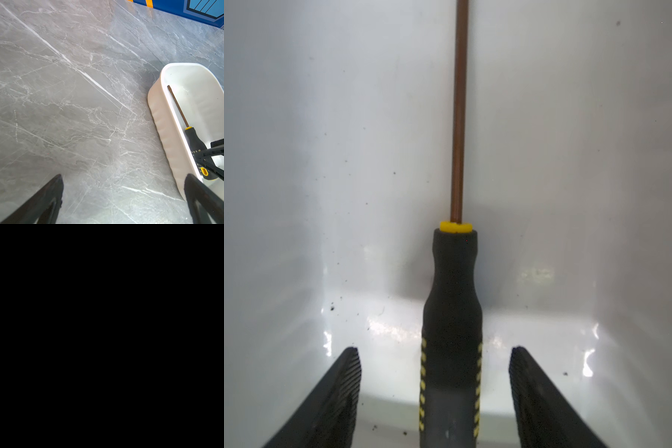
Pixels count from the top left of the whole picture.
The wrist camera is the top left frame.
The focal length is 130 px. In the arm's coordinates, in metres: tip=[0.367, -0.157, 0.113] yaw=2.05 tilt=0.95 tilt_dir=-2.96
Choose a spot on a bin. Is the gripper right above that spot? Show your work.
Bin: pixel (163, 124)
Where the gripper would land: (98, 178)
Error right in the picture: about 0.099 m
Error up in the picture: about 0.076 m
Picture right, in the arm's axes = (cos(yaw), sin(yaw)) = (cos(2.05), sin(2.05)) = (-0.461, 0.887)
Picture up, in the arm's axes = (-sin(yaw), cos(yaw)) = (-0.887, -0.461)
Move = error right * picture right + error up * picture up = 0.099 * (-0.461, 0.887) + 0.076 * (-0.887, -0.461) = (-0.113, 0.053) m
Goal = tip + move = (0.367, -0.157) + (-0.113, 0.053) = (0.254, -0.104) m
Length of the move = sqrt((-0.113)^2 + 0.053^2) = 0.125 m
Lined up (within 0.02 m)? 0.125 >= 0.02, so no
